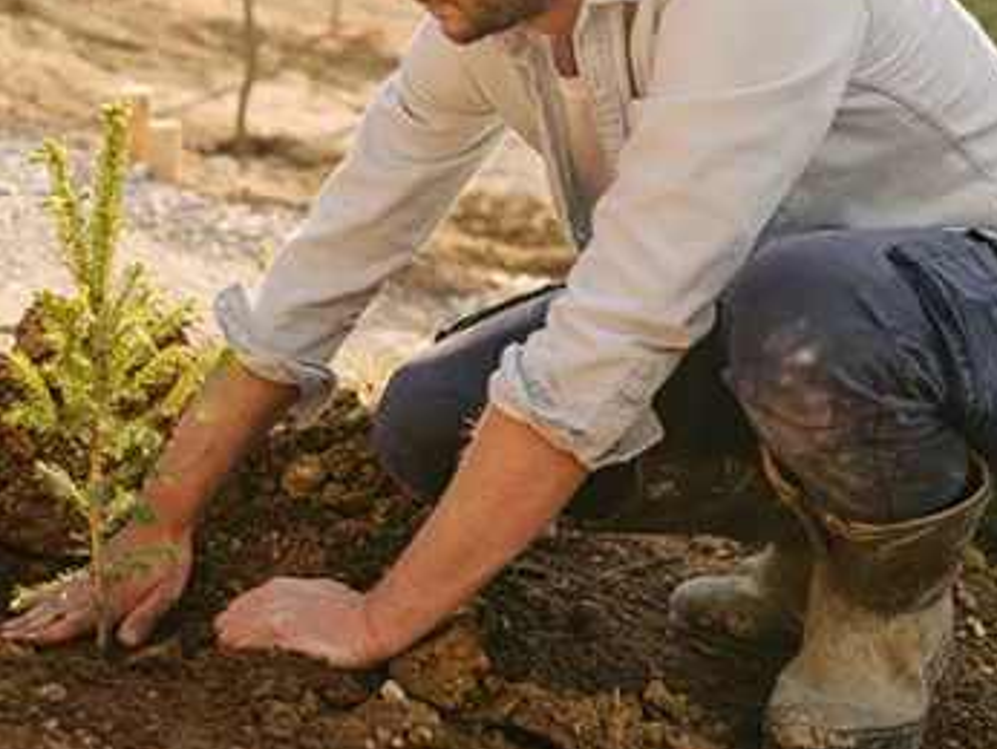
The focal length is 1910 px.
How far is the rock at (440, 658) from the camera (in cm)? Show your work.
Edges: (400, 688), (480, 634)
Actual span ≈ 12.3 cm
Span in the image = √((480 - 400)² + (688 - 634)²) = 97 px
Distance from the camera = focal length × actual span / span in the image = 1910 × 12.3 / 97 = 242.2 cm
